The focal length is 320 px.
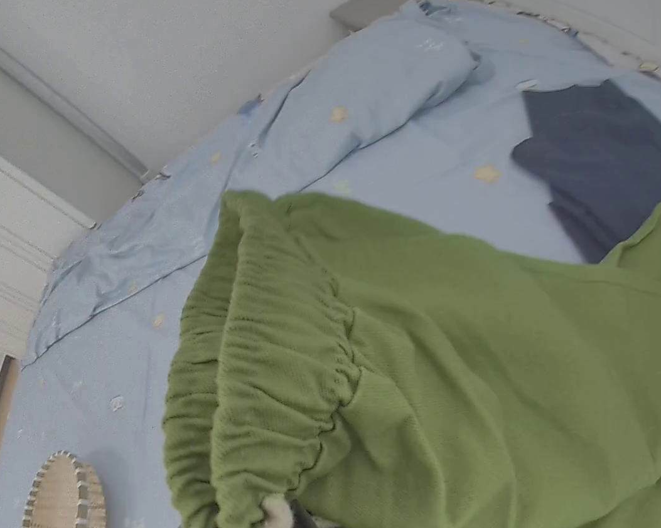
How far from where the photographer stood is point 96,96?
1.180 metres

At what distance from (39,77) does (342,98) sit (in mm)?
1431

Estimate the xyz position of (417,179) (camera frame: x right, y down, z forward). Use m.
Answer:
(0.129, -0.125, 0.492)

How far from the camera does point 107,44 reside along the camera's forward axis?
3.465 ft

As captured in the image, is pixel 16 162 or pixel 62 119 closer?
pixel 16 162

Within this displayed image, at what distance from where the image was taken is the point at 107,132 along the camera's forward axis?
1308mm

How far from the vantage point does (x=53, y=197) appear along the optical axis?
3.131ft

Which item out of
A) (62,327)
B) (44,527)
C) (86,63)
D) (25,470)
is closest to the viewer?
(44,527)

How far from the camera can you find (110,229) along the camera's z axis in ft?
2.932

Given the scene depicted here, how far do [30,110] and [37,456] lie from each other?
1.395 metres

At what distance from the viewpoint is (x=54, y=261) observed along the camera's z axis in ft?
3.499

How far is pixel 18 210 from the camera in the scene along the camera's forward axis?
36.26 inches

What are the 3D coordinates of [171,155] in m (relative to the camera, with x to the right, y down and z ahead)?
(-0.763, -0.575, 1.498)

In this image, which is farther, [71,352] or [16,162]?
[16,162]

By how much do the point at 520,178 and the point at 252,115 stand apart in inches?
21.38

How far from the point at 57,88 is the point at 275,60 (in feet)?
3.228

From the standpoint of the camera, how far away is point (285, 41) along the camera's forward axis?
1.287 meters

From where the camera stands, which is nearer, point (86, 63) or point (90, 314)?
point (90, 314)

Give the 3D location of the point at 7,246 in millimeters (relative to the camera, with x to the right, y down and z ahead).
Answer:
(-1390, -158, 994)

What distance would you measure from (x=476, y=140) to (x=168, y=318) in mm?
602

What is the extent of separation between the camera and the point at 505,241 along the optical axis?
378 mm

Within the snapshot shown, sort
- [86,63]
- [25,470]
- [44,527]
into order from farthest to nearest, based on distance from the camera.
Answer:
[86,63] → [25,470] → [44,527]

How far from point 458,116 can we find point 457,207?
20.4 centimetres
